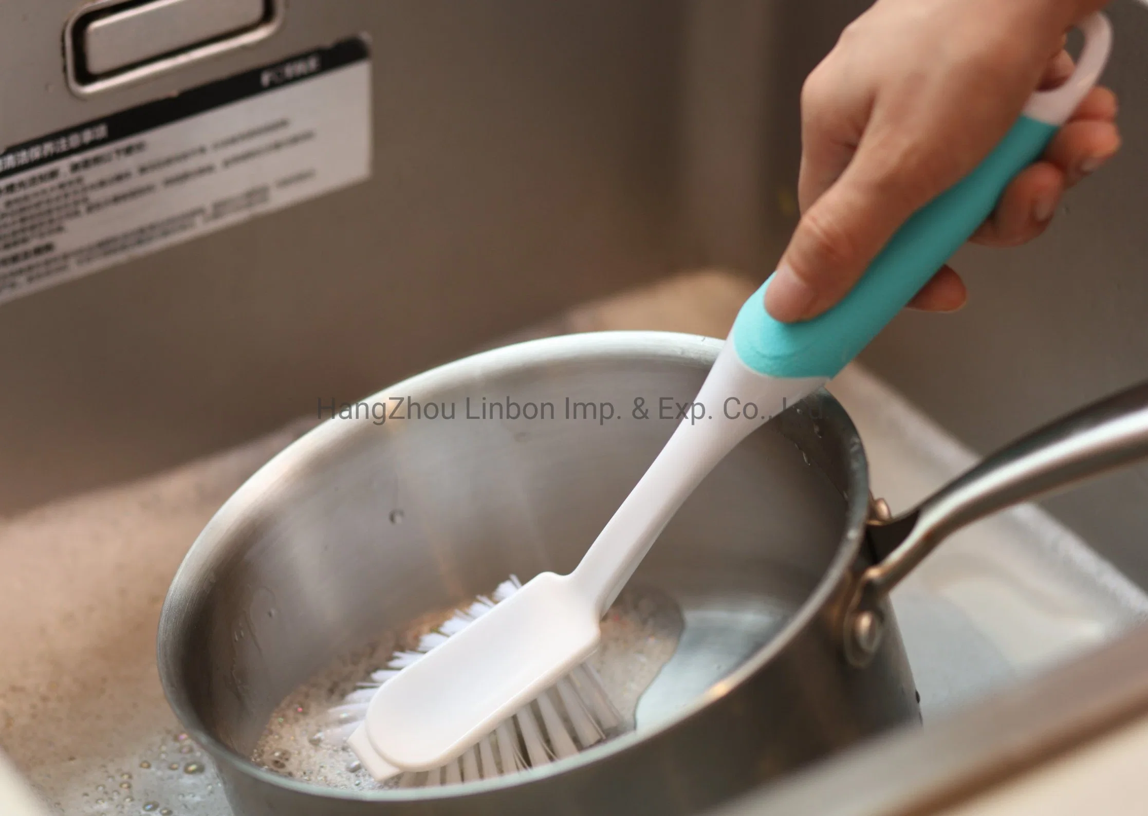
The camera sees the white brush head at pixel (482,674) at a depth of 0.494 meters.
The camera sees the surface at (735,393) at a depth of 0.459 meters.
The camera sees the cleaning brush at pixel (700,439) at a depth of 0.473 meters.
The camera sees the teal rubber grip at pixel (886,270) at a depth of 0.440 meters.
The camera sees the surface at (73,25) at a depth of 0.532 meters.
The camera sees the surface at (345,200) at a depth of 0.611 meters.
